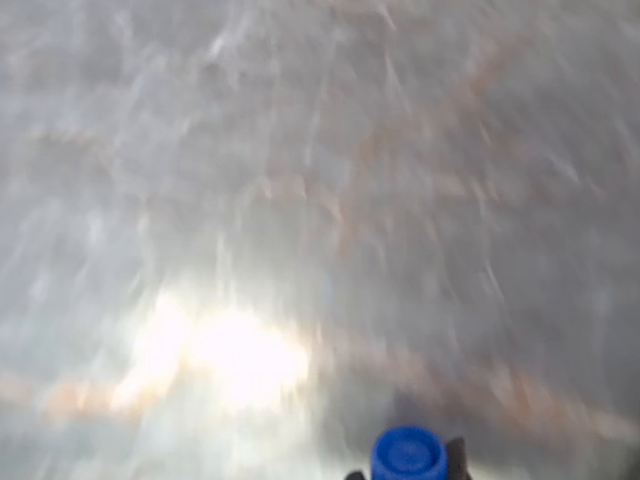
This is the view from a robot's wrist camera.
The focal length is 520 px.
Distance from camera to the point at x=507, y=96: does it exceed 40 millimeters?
Yep.
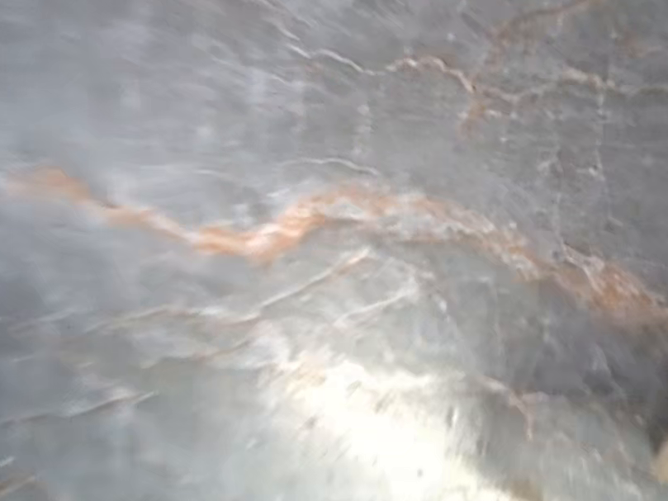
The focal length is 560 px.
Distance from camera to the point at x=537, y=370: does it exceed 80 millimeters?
Yep.
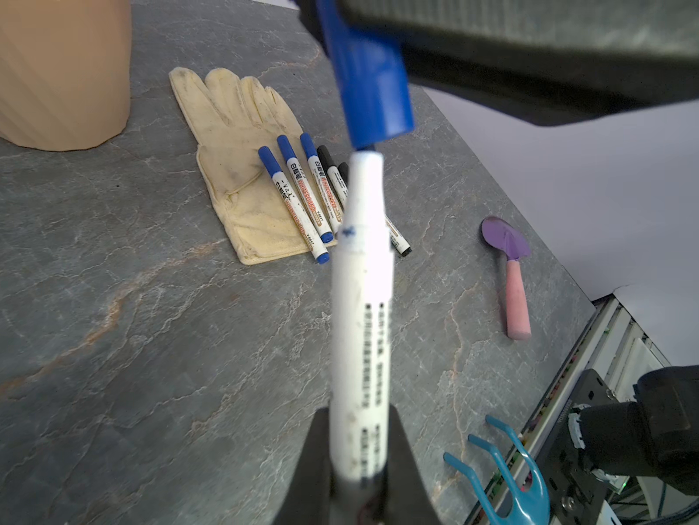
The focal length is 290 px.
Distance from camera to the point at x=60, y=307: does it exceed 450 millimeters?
Nope.
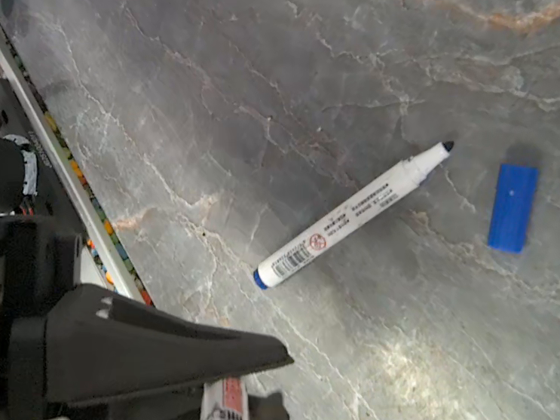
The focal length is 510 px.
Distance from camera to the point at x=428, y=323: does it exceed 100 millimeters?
Yep.
